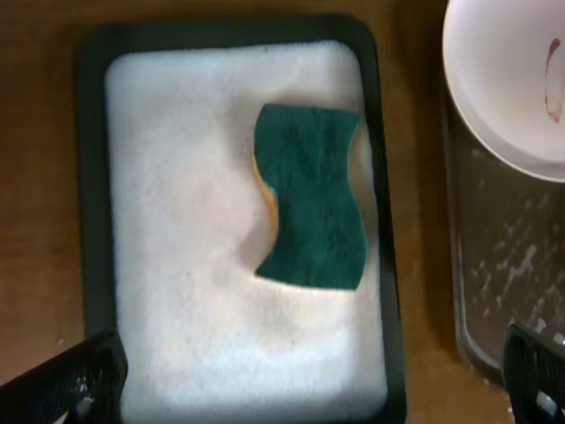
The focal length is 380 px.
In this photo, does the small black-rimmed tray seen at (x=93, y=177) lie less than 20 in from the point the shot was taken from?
Yes.
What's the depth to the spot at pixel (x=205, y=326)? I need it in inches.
Maybe 10.3 in.
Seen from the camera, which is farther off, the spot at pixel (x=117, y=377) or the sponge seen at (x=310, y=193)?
The more distant is the sponge seen at (x=310, y=193).
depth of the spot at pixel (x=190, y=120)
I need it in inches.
10.8 in from the camera.
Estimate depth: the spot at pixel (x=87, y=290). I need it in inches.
It's 10.1 in away.
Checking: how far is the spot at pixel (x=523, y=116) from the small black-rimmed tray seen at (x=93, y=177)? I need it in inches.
They're about 12.2 in apart.
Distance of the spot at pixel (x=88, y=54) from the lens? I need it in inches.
Around 10.5 in.
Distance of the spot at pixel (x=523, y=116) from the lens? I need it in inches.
It's about 10.7 in away.
